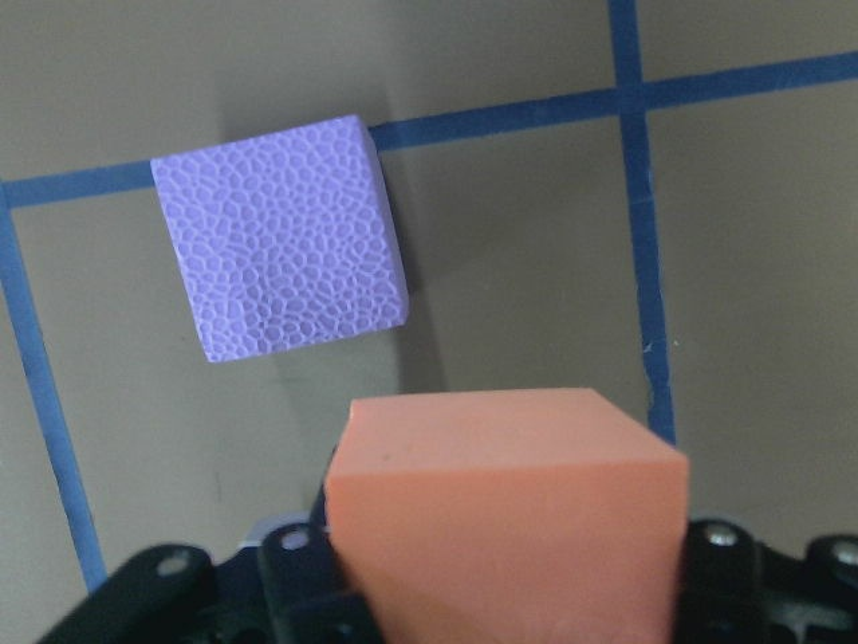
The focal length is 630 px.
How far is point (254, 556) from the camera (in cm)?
10.3
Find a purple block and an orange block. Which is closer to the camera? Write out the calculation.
Purple block: pixel (282, 227), depth: about 17.2 cm
Orange block: pixel (516, 517), depth: about 10.5 cm
Compare the depths: 10.5 < 17.2
Closer: orange block
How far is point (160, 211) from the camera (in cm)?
23.3
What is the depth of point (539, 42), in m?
0.225
